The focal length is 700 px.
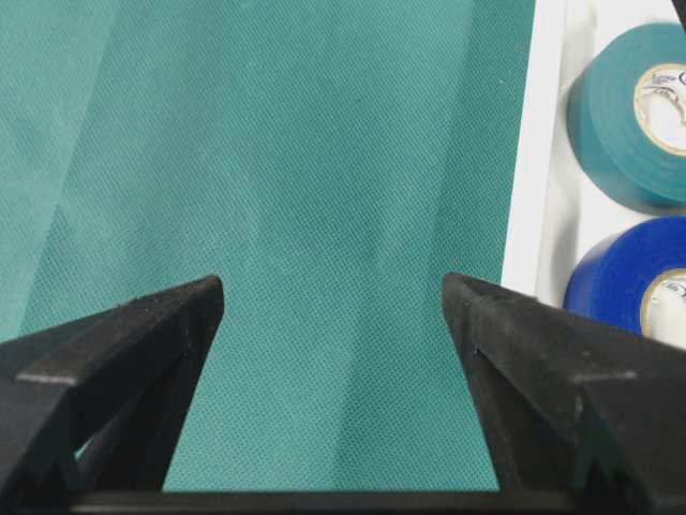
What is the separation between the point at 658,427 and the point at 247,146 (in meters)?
0.19

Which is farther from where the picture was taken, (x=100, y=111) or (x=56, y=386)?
(x=100, y=111)

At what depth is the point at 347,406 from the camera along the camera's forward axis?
23.1 centimetres

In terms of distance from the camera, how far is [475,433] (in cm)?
23.5

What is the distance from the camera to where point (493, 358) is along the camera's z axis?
122 mm

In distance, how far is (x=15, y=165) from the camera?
9.12 inches

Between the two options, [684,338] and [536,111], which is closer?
[536,111]

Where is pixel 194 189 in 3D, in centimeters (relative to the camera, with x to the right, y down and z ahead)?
(-4.9, -2.7, 23.9)

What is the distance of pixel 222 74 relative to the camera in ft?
0.82

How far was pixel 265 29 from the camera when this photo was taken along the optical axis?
256mm

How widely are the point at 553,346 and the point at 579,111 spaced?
0.576 feet

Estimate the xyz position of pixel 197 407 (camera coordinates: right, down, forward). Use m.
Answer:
(-0.045, 0.045, 0.224)

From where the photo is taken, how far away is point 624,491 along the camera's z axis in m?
0.08

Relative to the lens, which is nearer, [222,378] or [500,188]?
[222,378]

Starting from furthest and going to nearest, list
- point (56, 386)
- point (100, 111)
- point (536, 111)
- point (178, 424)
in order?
point (100, 111) → point (536, 111) → point (178, 424) → point (56, 386)

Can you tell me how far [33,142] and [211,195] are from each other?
6.2 centimetres

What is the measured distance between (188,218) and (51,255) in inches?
1.78

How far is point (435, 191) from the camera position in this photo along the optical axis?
0.25 meters

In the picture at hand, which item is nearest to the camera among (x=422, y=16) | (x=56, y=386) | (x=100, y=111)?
(x=56, y=386)

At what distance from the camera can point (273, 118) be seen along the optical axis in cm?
24.9

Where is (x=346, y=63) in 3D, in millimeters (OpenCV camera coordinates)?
(3, -75, 258)

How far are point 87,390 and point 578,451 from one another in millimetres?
64

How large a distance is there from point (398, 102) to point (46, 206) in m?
0.13
